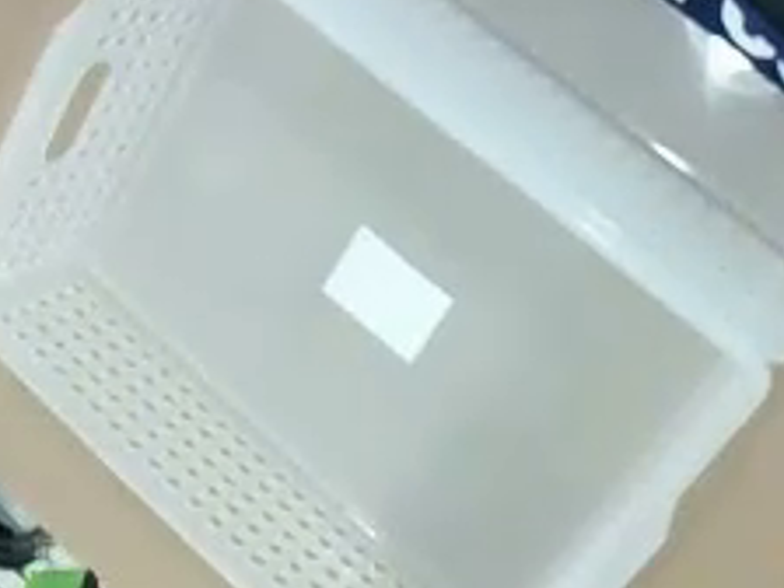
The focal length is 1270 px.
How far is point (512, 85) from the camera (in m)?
0.451
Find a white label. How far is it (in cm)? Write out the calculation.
Position in the image: (379, 288)
Edge pixels: (339, 257), (432, 332)
Size in the image = sqrt((432 - 339)^2 + (332 - 257)^2) = 119 px
Actual size ≈ 5.0 cm
Distance from the camera = focal length * actual size / size in the image = 1270 * 5.0 / 119 = 53.4 cm
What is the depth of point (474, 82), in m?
0.438
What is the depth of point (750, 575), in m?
0.477
